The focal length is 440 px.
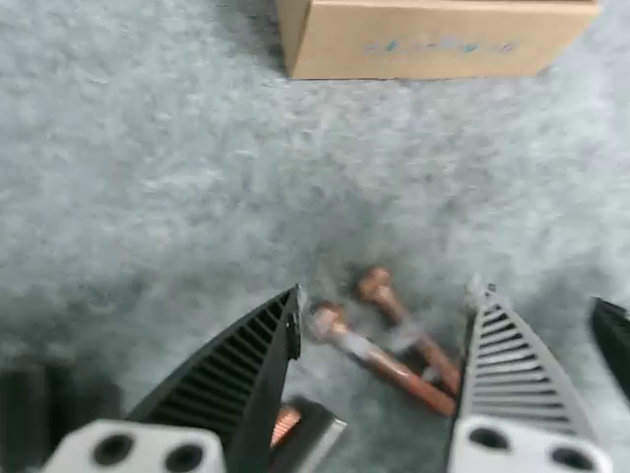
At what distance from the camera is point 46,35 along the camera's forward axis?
0.203 meters

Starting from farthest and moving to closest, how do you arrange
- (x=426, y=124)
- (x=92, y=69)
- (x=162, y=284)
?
1. (x=426, y=124)
2. (x=92, y=69)
3. (x=162, y=284)

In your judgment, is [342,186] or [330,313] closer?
[330,313]

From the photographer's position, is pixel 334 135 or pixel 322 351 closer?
pixel 322 351

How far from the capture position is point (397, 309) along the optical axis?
0.193 meters

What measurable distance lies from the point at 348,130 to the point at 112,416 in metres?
0.161

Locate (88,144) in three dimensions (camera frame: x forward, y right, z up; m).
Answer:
(0.190, -0.096, 0.039)

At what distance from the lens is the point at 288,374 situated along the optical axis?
180mm

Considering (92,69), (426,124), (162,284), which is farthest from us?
(426,124)

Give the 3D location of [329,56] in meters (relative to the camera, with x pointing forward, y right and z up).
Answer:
(0.209, 0.007, 0.084)

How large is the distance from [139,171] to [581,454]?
18.1 cm

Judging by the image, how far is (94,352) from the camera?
0.544 feet

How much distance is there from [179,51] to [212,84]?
23mm

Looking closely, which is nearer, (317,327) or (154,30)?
(317,327)

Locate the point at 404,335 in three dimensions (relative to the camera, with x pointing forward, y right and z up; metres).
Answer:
(0.197, 0.040, -0.044)

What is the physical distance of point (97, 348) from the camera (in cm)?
16.6

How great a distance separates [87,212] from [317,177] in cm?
10.0

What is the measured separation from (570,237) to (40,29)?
280 millimetres

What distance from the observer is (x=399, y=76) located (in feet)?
0.764

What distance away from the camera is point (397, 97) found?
0.781ft

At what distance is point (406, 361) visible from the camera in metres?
0.194

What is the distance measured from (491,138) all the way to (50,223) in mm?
217

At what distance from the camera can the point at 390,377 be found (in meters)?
0.187
